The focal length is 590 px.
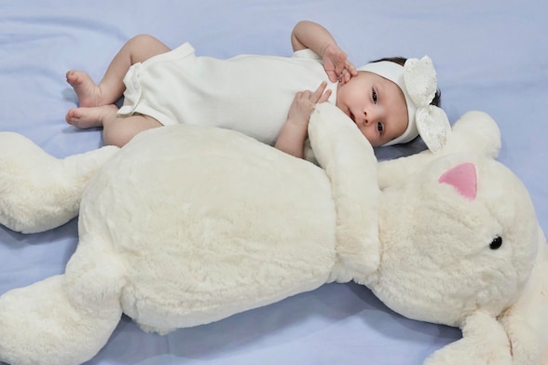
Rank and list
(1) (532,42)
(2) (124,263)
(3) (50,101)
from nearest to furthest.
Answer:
(2) (124,263), (3) (50,101), (1) (532,42)

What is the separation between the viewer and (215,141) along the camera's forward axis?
0.95m

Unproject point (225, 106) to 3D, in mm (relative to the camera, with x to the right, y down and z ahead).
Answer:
(-100, -156, 1204)

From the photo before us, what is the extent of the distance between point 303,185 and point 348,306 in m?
0.27

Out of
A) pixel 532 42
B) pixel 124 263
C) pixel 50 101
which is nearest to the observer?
pixel 124 263

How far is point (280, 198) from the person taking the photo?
2.96 feet

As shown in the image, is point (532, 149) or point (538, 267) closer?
point (538, 267)

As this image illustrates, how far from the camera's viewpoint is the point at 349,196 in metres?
0.93

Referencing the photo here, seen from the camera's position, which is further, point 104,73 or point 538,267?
point 104,73

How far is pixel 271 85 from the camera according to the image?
1220 millimetres

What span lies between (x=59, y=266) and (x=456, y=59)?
42.5 inches

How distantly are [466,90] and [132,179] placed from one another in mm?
919

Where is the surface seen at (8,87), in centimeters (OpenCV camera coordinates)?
(-57, -20, 127)

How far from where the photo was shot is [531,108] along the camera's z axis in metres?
1.42

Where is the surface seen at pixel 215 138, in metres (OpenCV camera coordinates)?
(-0.10, -0.07, 0.96)

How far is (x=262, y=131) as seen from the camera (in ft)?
4.01

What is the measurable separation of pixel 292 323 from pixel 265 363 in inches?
3.4

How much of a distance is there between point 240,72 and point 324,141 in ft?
0.97

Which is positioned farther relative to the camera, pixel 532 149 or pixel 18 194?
pixel 532 149

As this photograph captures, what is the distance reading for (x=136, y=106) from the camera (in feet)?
3.99

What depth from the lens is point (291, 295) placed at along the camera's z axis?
98 cm

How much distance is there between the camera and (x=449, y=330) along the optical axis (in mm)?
1043

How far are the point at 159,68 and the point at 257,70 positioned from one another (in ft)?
0.68
